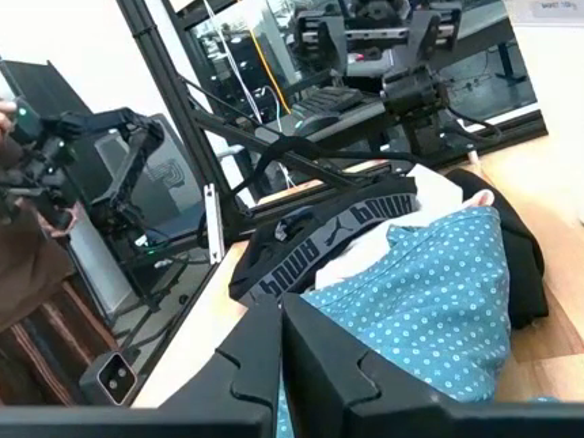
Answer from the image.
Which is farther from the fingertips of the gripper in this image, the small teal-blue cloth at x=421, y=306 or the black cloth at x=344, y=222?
black cloth

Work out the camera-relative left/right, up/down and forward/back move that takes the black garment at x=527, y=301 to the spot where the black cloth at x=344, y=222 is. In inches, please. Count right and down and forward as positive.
(-4.3, -2.4, +4.9)

